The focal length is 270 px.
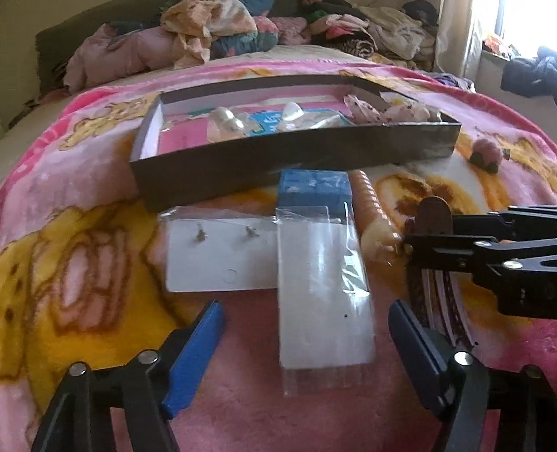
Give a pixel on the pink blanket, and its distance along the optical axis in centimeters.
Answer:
[88, 230], 16.1 centimeters

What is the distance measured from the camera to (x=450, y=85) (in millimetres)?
1119

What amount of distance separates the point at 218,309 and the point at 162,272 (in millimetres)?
46

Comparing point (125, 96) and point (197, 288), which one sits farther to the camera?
point (125, 96)

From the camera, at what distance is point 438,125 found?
0.664ft

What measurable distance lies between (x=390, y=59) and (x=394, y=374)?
6.140 ft

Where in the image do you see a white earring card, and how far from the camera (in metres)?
[218, 261], 0.127 metres

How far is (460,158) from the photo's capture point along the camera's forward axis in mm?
232

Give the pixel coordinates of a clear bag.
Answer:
(326, 286)

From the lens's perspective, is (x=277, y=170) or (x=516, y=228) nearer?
(x=516, y=228)

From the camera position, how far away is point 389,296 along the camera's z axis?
4.84 inches

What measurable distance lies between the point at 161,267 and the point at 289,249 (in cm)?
7.2

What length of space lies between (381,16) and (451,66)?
0.601 metres

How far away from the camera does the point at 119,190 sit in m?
0.198

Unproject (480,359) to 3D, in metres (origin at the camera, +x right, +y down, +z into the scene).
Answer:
(0.098, 0.066, 0.091)

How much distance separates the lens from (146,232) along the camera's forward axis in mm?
159

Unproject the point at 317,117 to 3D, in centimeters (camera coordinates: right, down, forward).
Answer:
(3.3, -9.6, 22.0)

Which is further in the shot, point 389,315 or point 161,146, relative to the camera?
point 161,146

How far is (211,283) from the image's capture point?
120mm

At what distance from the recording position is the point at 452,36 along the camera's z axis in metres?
1.193

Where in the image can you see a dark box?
[296,160]
